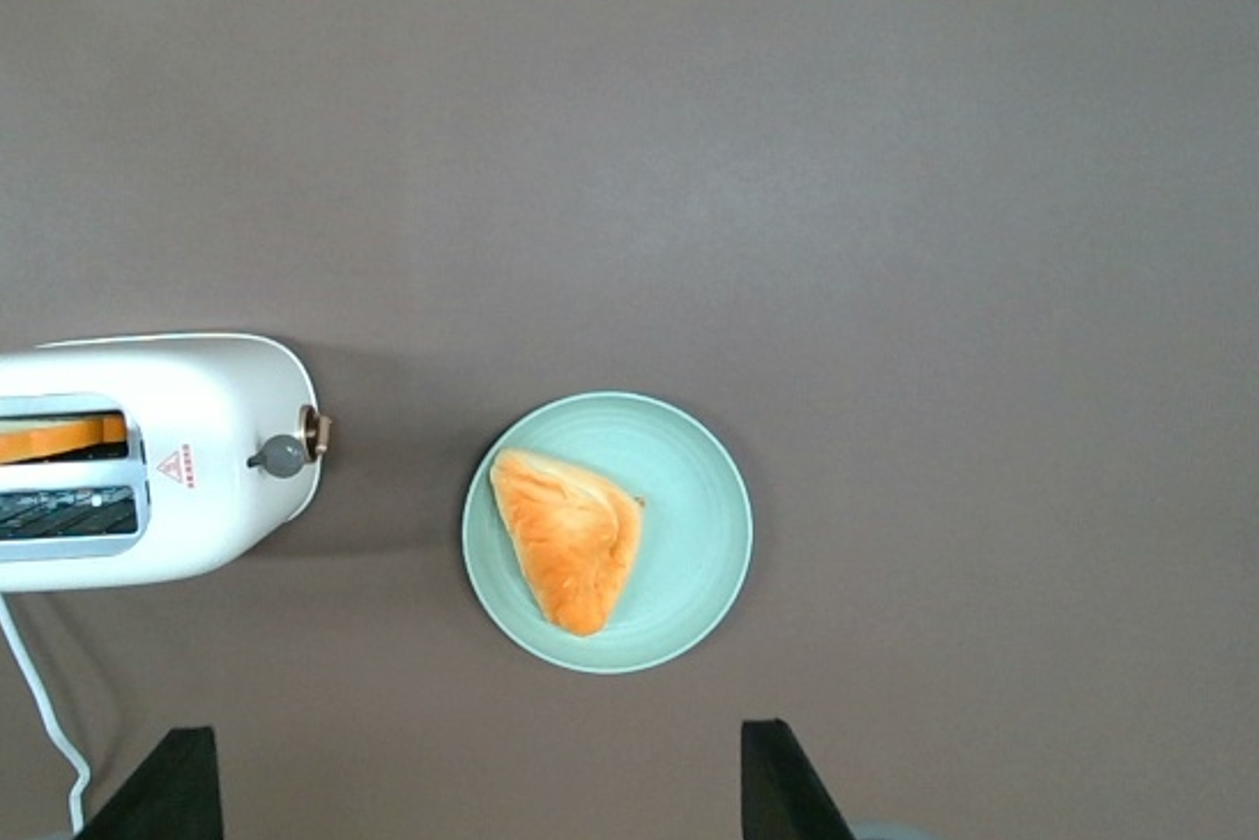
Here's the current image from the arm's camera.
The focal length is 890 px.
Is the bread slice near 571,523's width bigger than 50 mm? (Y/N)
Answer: Y.
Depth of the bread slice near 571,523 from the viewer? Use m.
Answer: 0.581 m.
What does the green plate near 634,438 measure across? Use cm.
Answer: 19.8 cm.
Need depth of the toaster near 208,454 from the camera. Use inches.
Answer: 18.4 in.
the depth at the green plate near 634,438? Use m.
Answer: 0.613 m.
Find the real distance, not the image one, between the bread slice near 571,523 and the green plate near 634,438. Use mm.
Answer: 77 mm.
